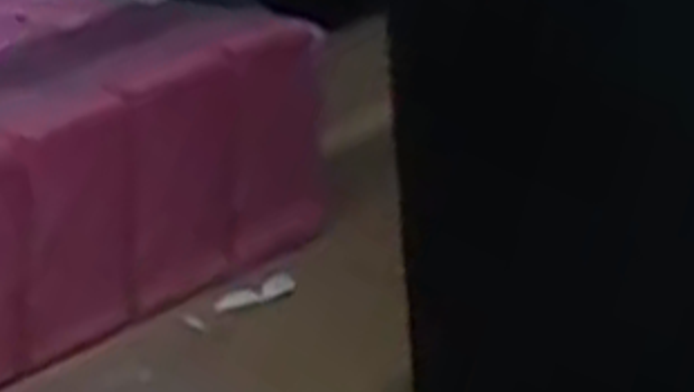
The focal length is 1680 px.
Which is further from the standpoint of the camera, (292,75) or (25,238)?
(292,75)

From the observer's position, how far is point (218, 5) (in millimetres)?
1160

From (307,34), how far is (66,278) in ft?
0.677

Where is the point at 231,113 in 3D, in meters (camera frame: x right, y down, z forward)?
(-0.066, -0.047, 0.962)

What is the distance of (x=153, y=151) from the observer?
938mm

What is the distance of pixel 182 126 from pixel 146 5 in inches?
9.60

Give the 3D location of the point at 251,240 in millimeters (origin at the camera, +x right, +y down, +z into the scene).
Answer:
(-57, 27, 1006)

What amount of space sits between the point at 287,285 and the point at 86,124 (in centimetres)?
16.0

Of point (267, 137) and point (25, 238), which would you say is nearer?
point (25, 238)

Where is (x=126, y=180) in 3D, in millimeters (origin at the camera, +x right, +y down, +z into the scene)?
(-123, -9, 938)

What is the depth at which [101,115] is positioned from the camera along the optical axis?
90.7 cm

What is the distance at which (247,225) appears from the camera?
1001 millimetres

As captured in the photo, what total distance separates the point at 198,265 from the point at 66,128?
0.460 feet

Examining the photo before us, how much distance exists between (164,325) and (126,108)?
12.1cm

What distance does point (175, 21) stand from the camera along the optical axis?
44.71 inches

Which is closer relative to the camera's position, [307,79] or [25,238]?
[25,238]

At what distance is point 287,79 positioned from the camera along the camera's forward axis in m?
0.986

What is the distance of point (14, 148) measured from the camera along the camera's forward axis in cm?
87.0

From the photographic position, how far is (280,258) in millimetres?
1006

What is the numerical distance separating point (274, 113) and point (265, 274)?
0.095 m

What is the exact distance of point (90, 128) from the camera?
0.906 m
